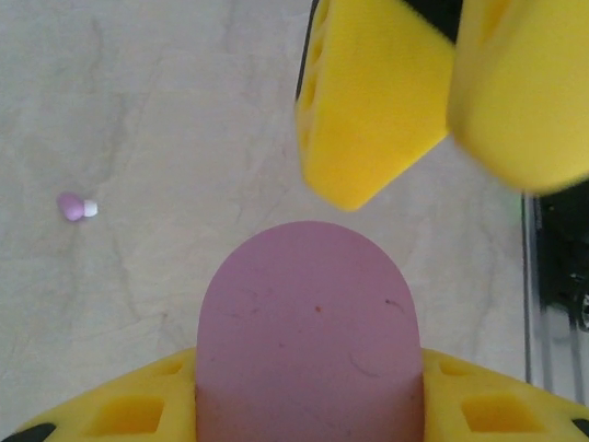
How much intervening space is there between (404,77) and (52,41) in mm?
390

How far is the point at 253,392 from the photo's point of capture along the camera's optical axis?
0.070 meters

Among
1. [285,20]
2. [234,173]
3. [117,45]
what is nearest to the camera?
[234,173]

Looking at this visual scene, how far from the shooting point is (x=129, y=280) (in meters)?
0.300

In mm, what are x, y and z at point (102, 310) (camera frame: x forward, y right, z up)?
(286, -126, -59)

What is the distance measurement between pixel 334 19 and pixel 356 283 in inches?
2.58

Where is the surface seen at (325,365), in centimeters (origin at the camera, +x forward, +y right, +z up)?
(7.1, 0.5, -2.4)

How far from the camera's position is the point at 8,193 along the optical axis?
1.013 feet

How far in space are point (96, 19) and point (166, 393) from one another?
43.9 cm

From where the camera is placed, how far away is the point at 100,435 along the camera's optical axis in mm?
65

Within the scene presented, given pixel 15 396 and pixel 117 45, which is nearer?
pixel 15 396

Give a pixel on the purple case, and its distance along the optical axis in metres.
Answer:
(309,333), 0.072 metres

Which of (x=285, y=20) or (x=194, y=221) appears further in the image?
(x=285, y=20)

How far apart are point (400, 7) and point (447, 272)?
299mm

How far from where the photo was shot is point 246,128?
39.1 centimetres

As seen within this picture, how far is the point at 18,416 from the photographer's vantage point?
248mm

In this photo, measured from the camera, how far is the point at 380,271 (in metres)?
0.077

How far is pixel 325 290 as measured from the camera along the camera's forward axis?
7.5 cm
